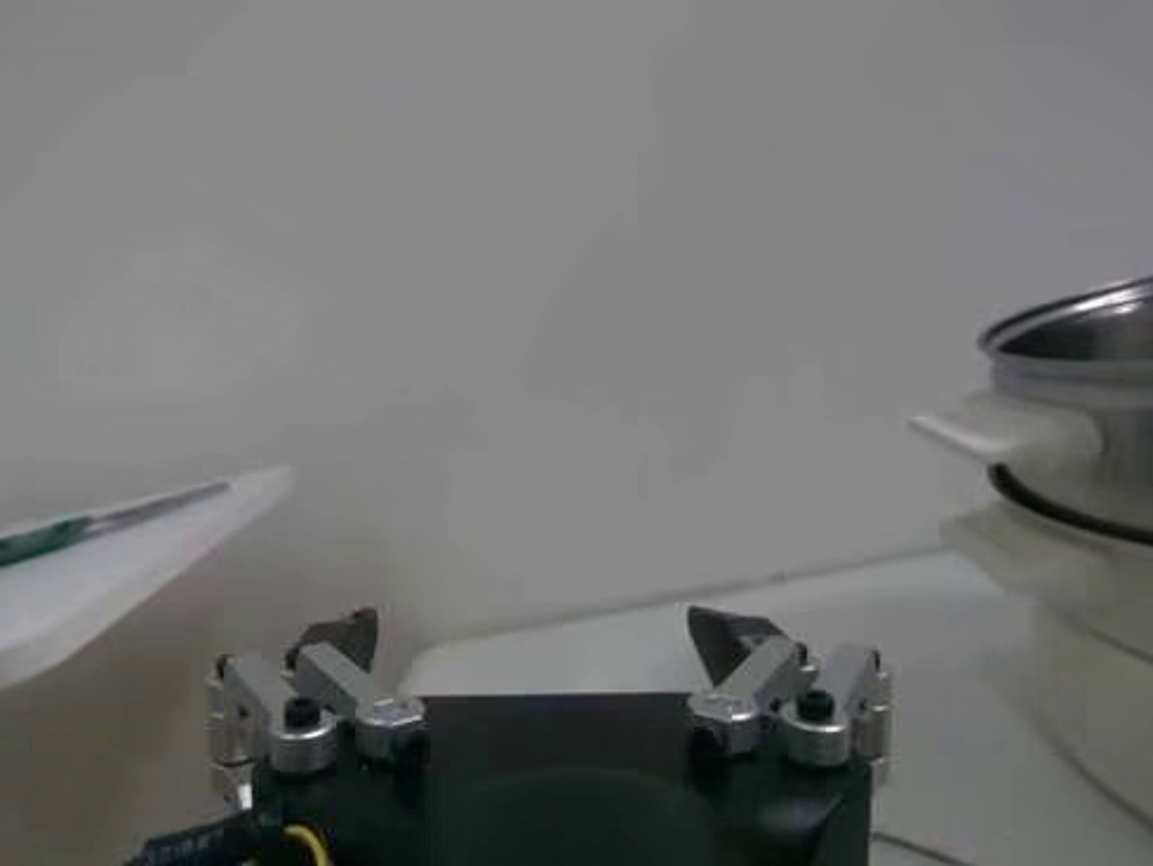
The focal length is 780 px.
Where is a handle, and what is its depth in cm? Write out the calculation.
Position in the image: (996, 429)
Opposite edges: (925, 414), (1097, 452)
Apparent size = sqrt((1097 - 925)**2 + (452 - 414)**2) = 176 px
Physical size ~ 7.5 cm
Depth = focal length * physical size / apparent size = 780 * 7.5 / 176 = 33.2 cm
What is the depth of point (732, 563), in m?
0.682
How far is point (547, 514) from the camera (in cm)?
67.9
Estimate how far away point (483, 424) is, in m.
0.664
